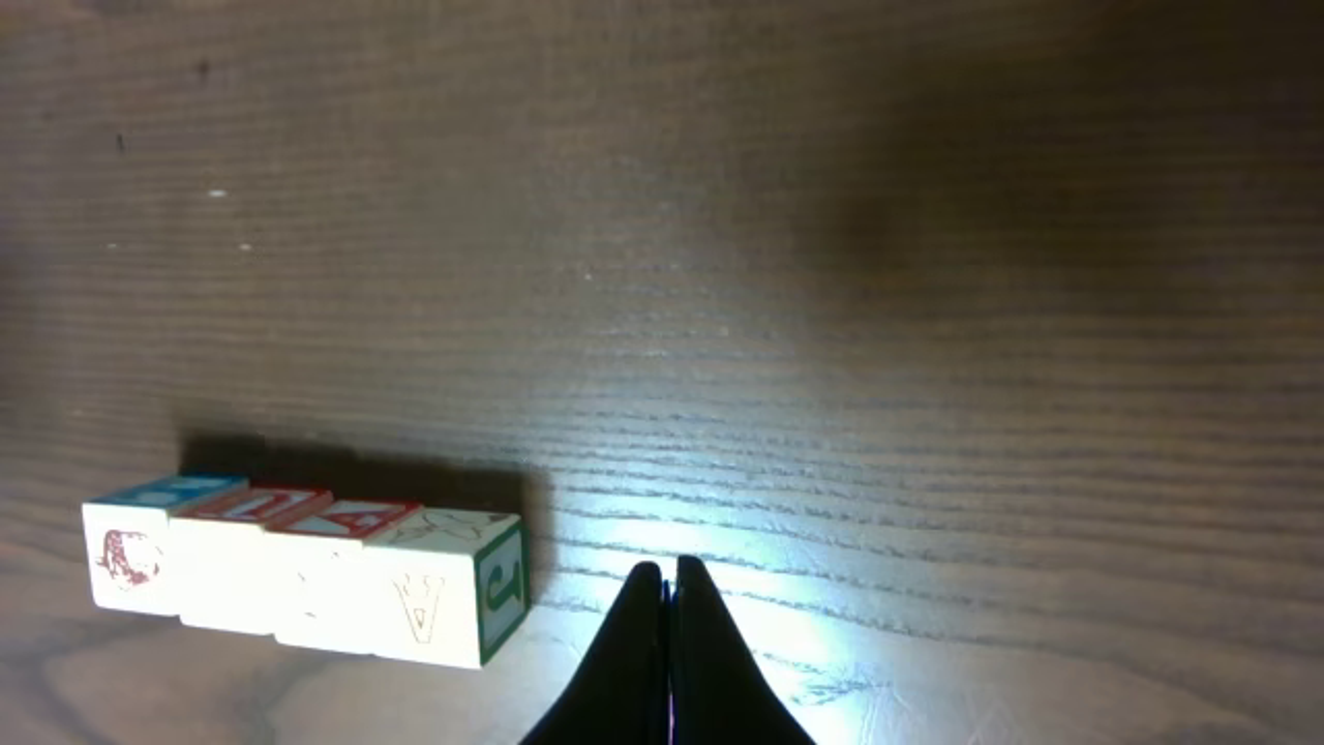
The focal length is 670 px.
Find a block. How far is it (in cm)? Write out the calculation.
Pixel: (127, 518)
Edges: (165, 479), (165, 613)
Size in the image = 613 − 479 = 134 px
Physical size ≈ 3.9 cm
Distance = focal length × physical size ÷ size in the image = 670 × 3.9 ÷ 134 = 19.5 cm
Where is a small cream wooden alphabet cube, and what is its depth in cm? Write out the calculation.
Pixel: (447, 559)
Edges: (369, 588), (528, 588)
Size in the image = 528 − 369 = 159 px
Physical size ≈ 4.0 cm
Distance = focal length × physical size ÷ size in the image = 670 × 4.0 ÷ 159 = 16.9 cm
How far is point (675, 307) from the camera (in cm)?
16.8
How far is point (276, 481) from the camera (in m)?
0.204
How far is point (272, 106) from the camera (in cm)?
18.8
